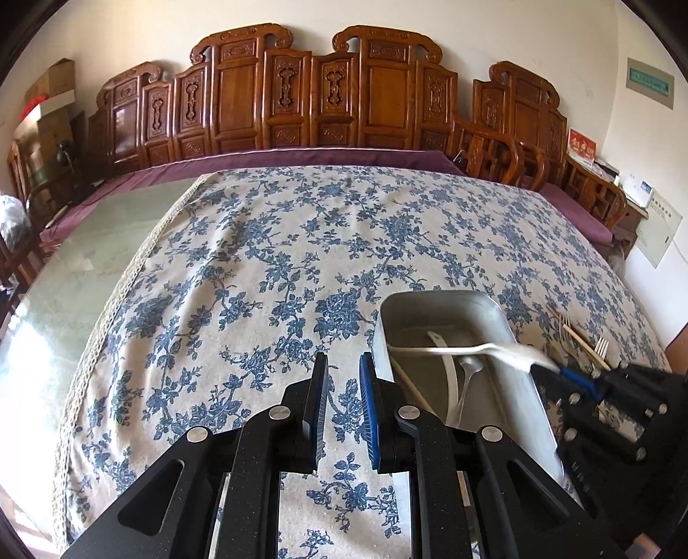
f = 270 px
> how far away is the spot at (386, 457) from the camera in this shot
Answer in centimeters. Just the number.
6.1
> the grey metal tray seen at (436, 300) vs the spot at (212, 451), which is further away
grey metal tray seen at (436, 300)
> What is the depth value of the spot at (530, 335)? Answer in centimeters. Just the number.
27.0
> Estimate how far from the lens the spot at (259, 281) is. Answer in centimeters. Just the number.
31.7
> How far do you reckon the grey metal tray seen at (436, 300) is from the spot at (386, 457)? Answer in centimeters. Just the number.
20.3
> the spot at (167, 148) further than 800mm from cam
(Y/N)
Y
